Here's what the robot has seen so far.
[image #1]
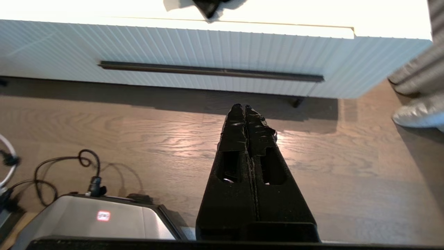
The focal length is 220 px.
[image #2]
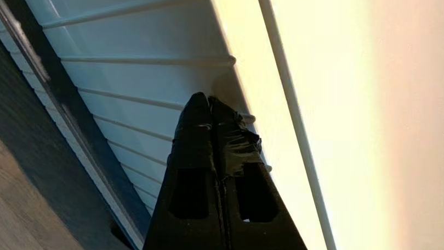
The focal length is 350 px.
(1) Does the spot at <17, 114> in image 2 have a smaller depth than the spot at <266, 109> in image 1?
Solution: yes
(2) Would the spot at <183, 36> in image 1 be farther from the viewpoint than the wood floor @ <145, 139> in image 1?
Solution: no
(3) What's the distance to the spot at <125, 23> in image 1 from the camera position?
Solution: 17.5 in
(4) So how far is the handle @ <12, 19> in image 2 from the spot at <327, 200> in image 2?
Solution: 7.7 in
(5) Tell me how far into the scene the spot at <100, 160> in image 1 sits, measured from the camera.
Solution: 32.3 in
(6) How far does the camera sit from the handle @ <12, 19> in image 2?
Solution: 7.5 in
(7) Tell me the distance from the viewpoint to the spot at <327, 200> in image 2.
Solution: 6.3 in
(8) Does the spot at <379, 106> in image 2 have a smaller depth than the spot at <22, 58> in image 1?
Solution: yes
